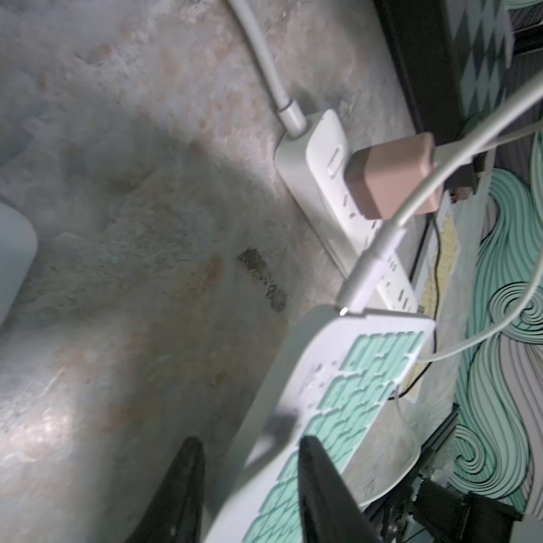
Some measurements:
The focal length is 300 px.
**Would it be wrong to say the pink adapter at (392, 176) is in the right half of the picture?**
no

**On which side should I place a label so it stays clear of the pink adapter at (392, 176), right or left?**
left

